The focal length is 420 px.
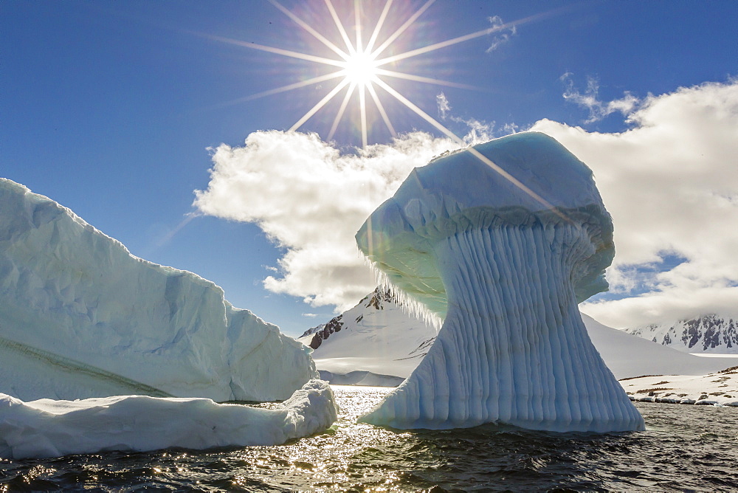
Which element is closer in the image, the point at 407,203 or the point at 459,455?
the point at 459,455

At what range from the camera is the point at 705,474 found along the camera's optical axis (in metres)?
6.49

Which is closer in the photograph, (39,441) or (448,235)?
(39,441)

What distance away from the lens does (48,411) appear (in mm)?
6996

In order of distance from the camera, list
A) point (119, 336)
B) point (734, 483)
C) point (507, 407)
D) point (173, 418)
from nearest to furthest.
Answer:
1. point (734, 483)
2. point (173, 418)
3. point (507, 407)
4. point (119, 336)

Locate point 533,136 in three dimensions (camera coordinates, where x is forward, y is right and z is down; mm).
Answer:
(13242, 5204, -3481)

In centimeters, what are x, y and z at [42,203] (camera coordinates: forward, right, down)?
(1527, -1188, -157)

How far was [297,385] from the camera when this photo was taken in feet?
77.6

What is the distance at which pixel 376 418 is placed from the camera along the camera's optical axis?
10.6 m

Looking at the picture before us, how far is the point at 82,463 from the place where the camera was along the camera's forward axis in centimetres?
617

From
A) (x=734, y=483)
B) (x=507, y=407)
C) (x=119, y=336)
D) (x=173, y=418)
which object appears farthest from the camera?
(x=119, y=336)

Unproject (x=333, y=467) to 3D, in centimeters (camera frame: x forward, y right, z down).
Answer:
(643, -55, 339)

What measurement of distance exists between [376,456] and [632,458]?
4653 mm

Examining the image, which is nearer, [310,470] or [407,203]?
[310,470]

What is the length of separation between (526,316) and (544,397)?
2.12 metres

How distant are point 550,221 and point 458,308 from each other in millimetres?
3802

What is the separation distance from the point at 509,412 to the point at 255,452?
6.37 meters

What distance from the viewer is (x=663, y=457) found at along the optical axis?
7625 mm

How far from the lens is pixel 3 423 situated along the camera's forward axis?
6.43 metres

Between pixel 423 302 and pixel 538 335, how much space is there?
628cm

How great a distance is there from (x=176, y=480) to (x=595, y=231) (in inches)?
515

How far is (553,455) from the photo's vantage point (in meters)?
7.62

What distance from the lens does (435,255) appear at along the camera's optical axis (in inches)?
523
